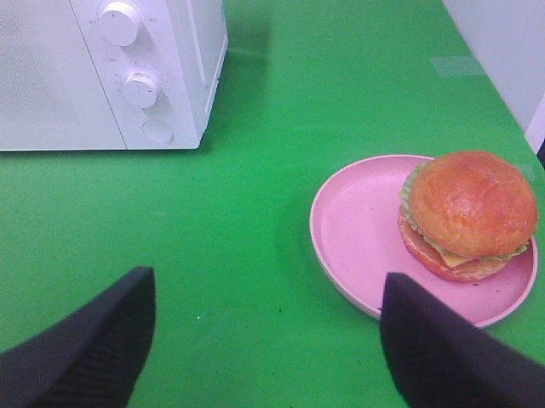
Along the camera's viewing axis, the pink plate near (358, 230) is 44.4 centimetres out.
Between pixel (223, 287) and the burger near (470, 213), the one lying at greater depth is pixel (223, 287).
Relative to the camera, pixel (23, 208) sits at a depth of 49.6 centimetres.
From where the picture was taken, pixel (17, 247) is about 45.7 centimetres away.
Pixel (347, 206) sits 46.5 centimetres from the camera.
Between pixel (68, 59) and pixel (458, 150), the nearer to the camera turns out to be pixel (68, 59).
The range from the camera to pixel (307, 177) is 50.6 centimetres.
